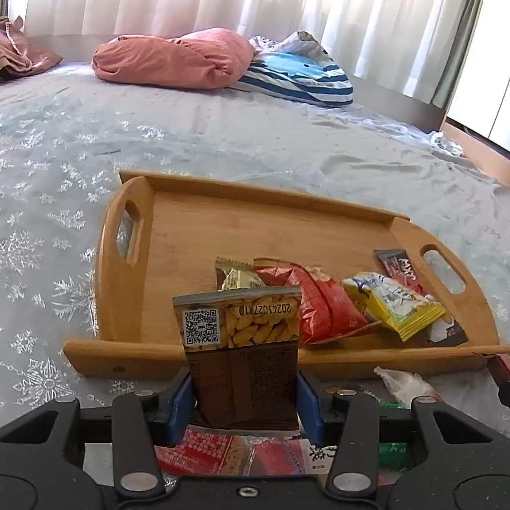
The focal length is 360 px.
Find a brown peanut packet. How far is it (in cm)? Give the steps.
Pixel: (240, 336)
Endpoints: (188, 362), (297, 350)
Span in pixels = √((297 - 188)² + (362 - 350)²) = 110 px
Actual span ≈ 4.3 cm
Distance = focal length · actual span / span in pixels = 360 · 4.3 / 110 = 14.1 cm
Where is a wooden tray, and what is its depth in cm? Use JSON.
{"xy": [186, 220], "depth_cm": 34.7}
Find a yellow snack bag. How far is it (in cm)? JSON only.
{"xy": [386, 301], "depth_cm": 27.5}
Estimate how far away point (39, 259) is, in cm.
25.8
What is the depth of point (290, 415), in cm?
14.6
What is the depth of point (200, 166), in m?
0.47
